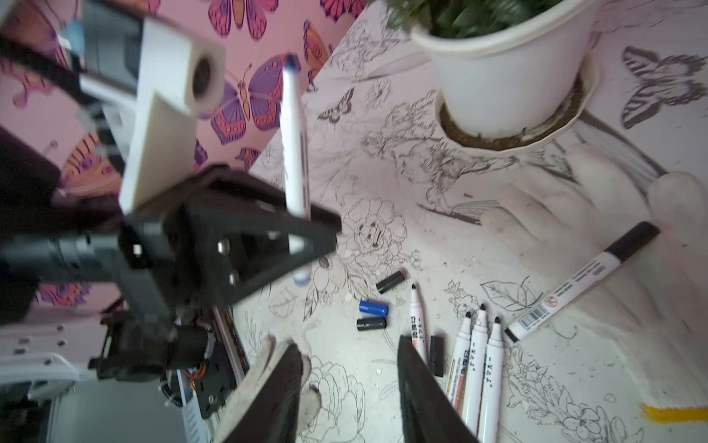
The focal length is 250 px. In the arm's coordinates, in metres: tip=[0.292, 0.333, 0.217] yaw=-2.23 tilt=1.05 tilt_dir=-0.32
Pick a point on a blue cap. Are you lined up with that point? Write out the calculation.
Blue cap: pixel (370, 308)
Where the gripper would land if lowered straight down: (449, 361)
Offset right in the image ~ -0.080 m
Offset up in the image ~ 0.052 m
Image right, in the arm's axes = (cos(yaw), sin(yaw)) = (cos(-2.23), sin(-2.23)) = (-0.612, -0.790)
Image up, in the arm's axes = (-sin(yaw), cos(yaw)) = (0.790, -0.612)
Move = offset right * image right + offset up * image up = -0.080 * (-0.612, -0.790) + 0.052 * (0.790, -0.612) = (0.090, 0.031) m
New position = tip + move = (0.292, 0.333) + (0.090, 0.031) = (0.382, 0.364) m
Length of the move = sqrt(0.090**2 + 0.031**2) = 0.095 m
Lined up (within 0.02 m)? 0.095 >= 0.02, so no
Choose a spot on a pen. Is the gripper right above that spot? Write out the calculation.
Pen: pixel (293, 125)
Where the gripper would land if lowered straight down: (449, 361)
Offset right in the image ~ -0.015 m
Offset up in the image ~ 0.095 m
Image right, in the arm's axes = (cos(yaw), sin(yaw)) = (cos(-2.23), sin(-2.23)) = (-0.612, -0.790)
Image up, in the arm's axes = (-sin(yaw), cos(yaw)) = (0.790, -0.612)
Move = offset right * image right + offset up * image up = -0.015 * (-0.612, -0.790) + 0.095 * (0.790, -0.612) = (0.084, -0.046) m
New position = tip + move = (0.292, 0.333) + (0.084, -0.046) = (0.376, 0.287) m
Length of the move = sqrt(0.084**2 + (-0.046)**2) = 0.096 m
Lined up (within 0.02 m)? 0.096 >= 0.02, so no
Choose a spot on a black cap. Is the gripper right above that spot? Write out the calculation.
Black cap: pixel (620, 248)
Where the gripper would land if lowered straight down: (449, 361)
Offset right in the image ~ 0.151 m
Offset up in the image ~ 0.076 m
Image right, in the arm's axes = (cos(yaw), sin(yaw)) = (cos(-2.23), sin(-2.23)) = (-0.612, -0.790)
Image up, in the arm's axes = (-sin(yaw), cos(yaw)) = (0.790, -0.612)
Move = offset right * image right + offset up * image up = 0.151 * (-0.612, -0.790) + 0.076 * (0.790, -0.612) = (-0.032, -0.166) m
New position = tip + move = (0.292, 0.333) + (-0.032, -0.166) = (0.260, 0.167) m
Length of the move = sqrt((-0.032)**2 + (-0.166)**2) = 0.169 m
Lined up (within 0.02 m)? 0.169 >= 0.02, so no
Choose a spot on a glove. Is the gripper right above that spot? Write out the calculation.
Glove: pixel (556, 222)
Where the gripper would land if lowered straight down: (449, 361)
Offset right in the image ~ 0.120 m
Offset up in the image ~ 0.111 m
Image right, in the arm's axes = (cos(yaw), sin(yaw)) = (cos(-2.23), sin(-2.23)) = (-0.612, -0.790)
Image up, in the arm's axes = (-sin(yaw), cos(yaw)) = (0.790, -0.612)
Move = offset right * image right + offset up * image up = 0.120 * (-0.612, -0.790) + 0.111 * (0.790, -0.612) = (0.014, -0.163) m
New position = tip + move = (0.292, 0.333) + (0.014, -0.163) = (0.306, 0.170) m
Length of the move = sqrt(0.014**2 + (-0.163)**2) = 0.164 m
Lined up (within 0.02 m)? 0.164 >= 0.02, so no
